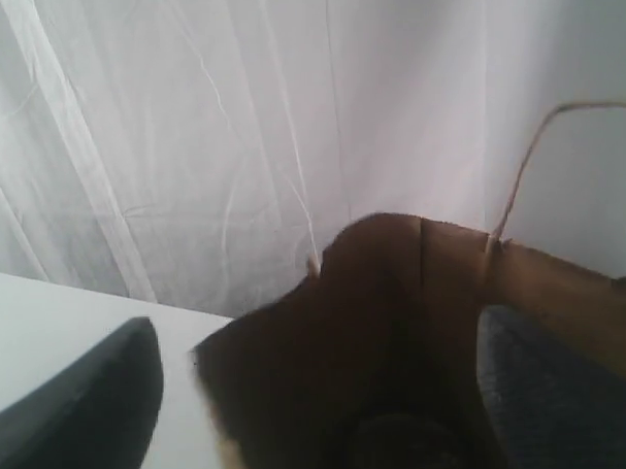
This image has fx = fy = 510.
Depth-wise, of the spot at pixel <330, 98> and the spot at pixel <242, 179>, the nearer is the spot at pixel <330, 98>.
The straight-line distance between the spot at pixel <190, 225> and the spot at pixel <429, 63> is 42 centimetres.
From the lens, the spot at pixel <190, 152> is about 67 centimetres away.
The distance from the camera to the spot at pixel <429, 63> is 48 centimetres.
When the spot at pixel <427, 35> and the spot at pixel <274, 149> are compared by distance to the camera, the closer is the spot at pixel <427, 35>.
By my estimate, the spot at pixel <190, 225> is 74 centimetres from the camera.
